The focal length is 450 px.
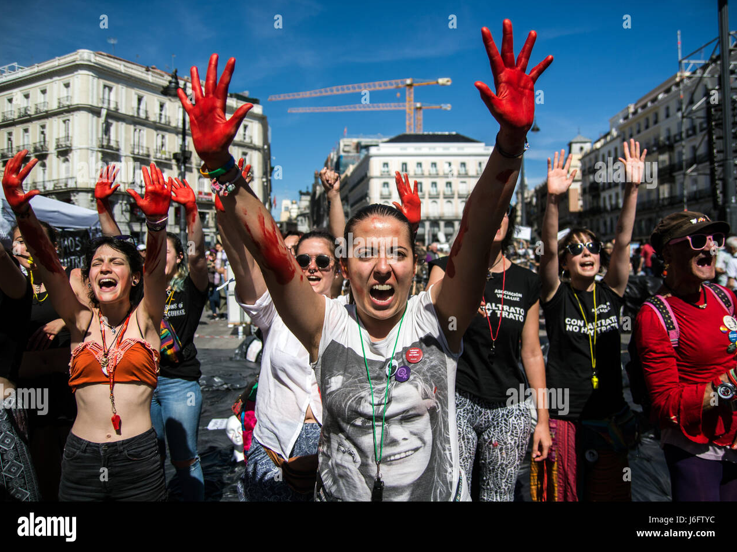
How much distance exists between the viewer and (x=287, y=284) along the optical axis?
146 centimetres

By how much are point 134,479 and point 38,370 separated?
125 centimetres

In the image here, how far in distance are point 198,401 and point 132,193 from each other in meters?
1.76

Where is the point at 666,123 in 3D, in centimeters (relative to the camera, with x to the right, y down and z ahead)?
(2947, -1512, 4458)

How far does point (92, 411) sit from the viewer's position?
2.42 metres

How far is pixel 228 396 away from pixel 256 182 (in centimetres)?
5254

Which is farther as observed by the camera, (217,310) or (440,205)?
(440,205)

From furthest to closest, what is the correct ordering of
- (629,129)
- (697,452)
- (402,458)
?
(629,129)
(697,452)
(402,458)

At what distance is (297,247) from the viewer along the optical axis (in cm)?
288

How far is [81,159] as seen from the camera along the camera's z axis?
30.5 ft

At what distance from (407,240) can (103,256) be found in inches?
77.5

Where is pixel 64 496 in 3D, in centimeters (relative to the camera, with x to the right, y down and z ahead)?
(-160, 116, 236)

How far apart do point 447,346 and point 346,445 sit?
0.50 metres

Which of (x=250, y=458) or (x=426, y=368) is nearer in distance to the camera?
(x=426, y=368)

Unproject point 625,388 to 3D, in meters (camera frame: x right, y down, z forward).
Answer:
(3.43, 1.51, 6.01)

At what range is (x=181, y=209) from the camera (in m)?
13.1

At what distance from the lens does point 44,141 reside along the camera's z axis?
6.02m

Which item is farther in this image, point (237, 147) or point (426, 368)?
point (237, 147)

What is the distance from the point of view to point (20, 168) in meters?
2.45

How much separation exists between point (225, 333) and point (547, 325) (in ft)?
30.3

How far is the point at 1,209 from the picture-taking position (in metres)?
4.49

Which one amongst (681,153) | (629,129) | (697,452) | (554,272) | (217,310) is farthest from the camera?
(629,129)

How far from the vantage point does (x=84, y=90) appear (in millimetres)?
9365
